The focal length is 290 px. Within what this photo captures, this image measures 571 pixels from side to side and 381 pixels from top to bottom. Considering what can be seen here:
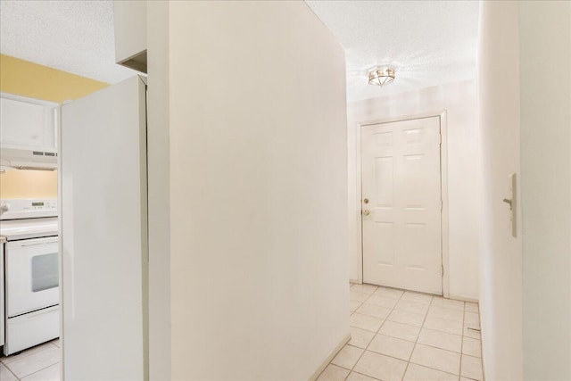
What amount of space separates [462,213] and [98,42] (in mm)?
4080

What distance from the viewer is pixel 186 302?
3.37 feet

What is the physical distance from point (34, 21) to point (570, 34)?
3.11 meters

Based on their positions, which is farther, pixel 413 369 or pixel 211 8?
pixel 413 369

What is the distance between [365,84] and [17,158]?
3.77 m

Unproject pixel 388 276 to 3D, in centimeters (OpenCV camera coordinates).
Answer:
(135, 112, 374)

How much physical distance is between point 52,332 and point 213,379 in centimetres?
229

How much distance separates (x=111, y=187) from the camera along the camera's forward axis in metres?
1.16

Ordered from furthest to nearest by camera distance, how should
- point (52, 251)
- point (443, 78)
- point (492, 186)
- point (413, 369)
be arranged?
point (443, 78)
point (52, 251)
point (413, 369)
point (492, 186)

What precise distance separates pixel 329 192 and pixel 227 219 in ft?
3.54

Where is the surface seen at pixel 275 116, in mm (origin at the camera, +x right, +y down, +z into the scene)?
(-55, -395, 1526)

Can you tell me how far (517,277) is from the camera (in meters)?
0.59

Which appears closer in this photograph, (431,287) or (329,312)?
(329,312)

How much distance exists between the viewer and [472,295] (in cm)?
324

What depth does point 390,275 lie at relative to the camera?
12.2ft

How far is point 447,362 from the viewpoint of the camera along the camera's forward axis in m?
2.10

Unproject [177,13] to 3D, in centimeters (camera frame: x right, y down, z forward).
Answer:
(-38, -62, 100)

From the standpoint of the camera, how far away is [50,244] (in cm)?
257

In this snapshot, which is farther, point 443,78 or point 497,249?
point 443,78

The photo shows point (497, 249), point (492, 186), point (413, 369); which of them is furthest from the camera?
point (413, 369)

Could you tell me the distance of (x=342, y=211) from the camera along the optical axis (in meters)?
2.33

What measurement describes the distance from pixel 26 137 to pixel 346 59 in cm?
328

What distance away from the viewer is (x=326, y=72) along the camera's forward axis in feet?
6.89
